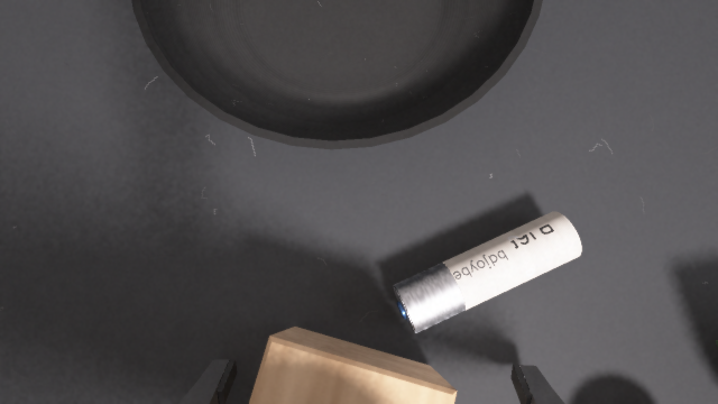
In this image, the depth of the battery at (487, 271) is roughly 16 centimeters.
Measured in 3D, the distance from the battery at (487, 271) to pixel (104, 31) is 18 centimeters.
The z-distance from the camera to pixel (425, 281) is 16 centimeters.
The picture puts pixel (104, 31) at a depth of 20 centimeters.
The z-distance from the camera to pixel (17, 66) is 19 centimeters.
Taking depth into account, pixel (17, 66) and pixel (425, 281) are 19 centimeters apart.
